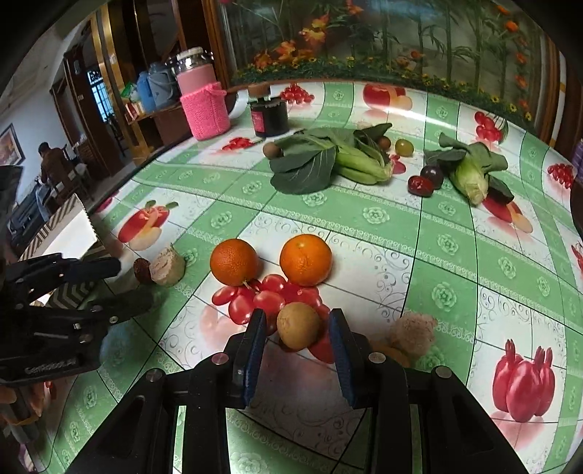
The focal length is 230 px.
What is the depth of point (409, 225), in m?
0.170
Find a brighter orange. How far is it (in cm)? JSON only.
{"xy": [304, 257], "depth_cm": 13.0}
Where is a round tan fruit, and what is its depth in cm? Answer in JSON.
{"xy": [298, 319], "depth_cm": 11.1}
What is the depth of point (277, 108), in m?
0.284
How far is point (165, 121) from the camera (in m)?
1.138
